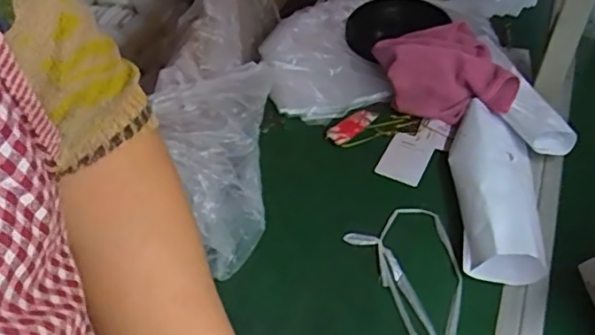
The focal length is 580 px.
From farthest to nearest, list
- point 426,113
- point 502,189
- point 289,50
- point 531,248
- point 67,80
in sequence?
point 289,50 → point 426,113 → point 502,189 → point 531,248 → point 67,80

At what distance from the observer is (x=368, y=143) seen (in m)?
0.670

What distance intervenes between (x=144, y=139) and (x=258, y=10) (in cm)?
60.3

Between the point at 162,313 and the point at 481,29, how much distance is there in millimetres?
624

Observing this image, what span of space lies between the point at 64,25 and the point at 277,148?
381mm

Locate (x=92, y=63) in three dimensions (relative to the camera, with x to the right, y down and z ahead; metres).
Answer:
(-0.114, -0.058, 0.334)

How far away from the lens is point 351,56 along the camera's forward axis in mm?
758

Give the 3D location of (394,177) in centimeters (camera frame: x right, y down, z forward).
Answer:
(10.8, 1.1, 64.0)

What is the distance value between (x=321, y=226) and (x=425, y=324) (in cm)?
14.4

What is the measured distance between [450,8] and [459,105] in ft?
0.749

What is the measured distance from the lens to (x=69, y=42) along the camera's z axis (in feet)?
1.006

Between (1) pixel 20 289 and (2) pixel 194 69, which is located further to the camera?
(2) pixel 194 69

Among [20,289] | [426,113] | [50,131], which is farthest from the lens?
[426,113]

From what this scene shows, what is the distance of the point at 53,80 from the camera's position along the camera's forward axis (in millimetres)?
301

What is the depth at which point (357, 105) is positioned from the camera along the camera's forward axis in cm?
70.8

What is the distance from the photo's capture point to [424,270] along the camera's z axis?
54.9 centimetres

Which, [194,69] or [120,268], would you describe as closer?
[120,268]

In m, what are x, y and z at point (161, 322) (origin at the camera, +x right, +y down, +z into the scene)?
(-0.077, 0.088, 0.330)

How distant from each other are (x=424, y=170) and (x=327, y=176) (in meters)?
0.110

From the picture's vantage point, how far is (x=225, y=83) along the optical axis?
604 millimetres

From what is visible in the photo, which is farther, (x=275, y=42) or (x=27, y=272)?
(x=275, y=42)

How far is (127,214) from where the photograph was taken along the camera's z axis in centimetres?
34.0

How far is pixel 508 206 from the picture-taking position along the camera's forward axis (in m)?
0.546
